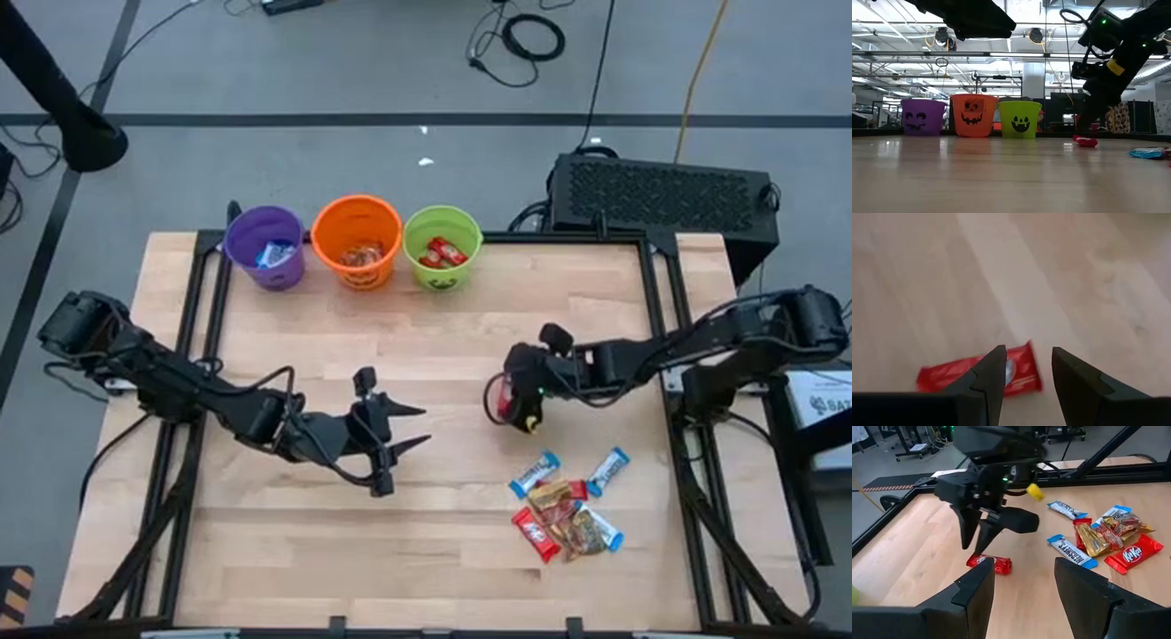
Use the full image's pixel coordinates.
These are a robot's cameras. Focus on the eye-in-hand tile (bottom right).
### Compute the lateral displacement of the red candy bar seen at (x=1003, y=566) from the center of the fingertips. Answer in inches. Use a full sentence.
I need to move sideways to line up with the red candy bar seen at (x=1003, y=566), and the move is 0.7 inches left.

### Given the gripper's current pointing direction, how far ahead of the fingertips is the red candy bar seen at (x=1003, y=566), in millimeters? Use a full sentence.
Moving straight along its axis, the tool tip reaches the level of the red candy bar seen at (x=1003, y=566) after 200 millimeters.

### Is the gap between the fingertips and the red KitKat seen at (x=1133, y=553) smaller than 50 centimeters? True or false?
true

